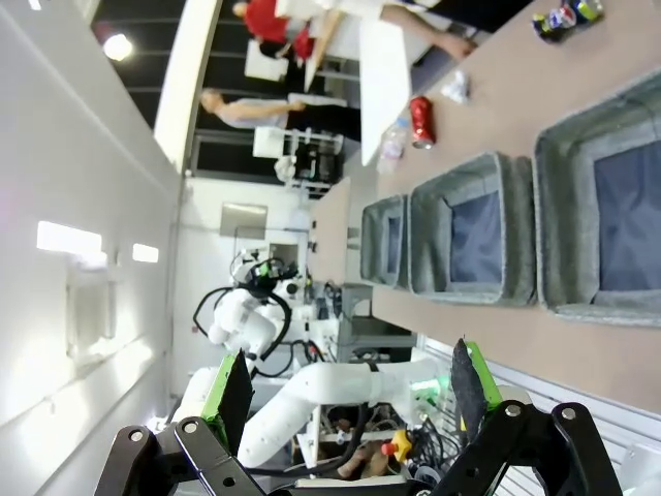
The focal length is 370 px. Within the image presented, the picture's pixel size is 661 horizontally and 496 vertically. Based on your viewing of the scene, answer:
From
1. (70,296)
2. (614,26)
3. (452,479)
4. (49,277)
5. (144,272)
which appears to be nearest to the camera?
(452,479)

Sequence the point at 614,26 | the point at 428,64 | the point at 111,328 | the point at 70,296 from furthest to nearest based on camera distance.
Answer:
the point at 111,328, the point at 428,64, the point at 70,296, the point at 614,26

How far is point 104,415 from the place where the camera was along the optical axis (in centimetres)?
272.7

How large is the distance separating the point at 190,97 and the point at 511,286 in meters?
5.841

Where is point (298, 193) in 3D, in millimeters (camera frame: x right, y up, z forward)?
(-475, 1065, 6269)

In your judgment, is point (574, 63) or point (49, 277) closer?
point (574, 63)

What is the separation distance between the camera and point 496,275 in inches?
23.07

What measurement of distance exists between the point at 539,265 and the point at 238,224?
231.27 inches

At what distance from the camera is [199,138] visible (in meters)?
5.874

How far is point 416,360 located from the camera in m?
1.144

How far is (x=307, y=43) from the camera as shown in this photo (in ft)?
10.551

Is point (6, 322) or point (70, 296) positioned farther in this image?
point (70, 296)

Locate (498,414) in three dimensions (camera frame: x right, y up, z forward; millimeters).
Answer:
(48, -44, 92)

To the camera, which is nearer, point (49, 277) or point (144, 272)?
point (49, 277)

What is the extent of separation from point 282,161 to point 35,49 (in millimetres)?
4044

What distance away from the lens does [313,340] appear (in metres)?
2.209

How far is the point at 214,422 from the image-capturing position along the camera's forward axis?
102mm

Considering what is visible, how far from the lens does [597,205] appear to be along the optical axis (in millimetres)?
376

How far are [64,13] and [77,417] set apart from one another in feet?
9.255

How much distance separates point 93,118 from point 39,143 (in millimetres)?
804

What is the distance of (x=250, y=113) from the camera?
3169mm

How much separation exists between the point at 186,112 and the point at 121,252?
9.249 feet

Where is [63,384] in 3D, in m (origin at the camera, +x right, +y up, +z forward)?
(-1.867, -0.902, 2.106)
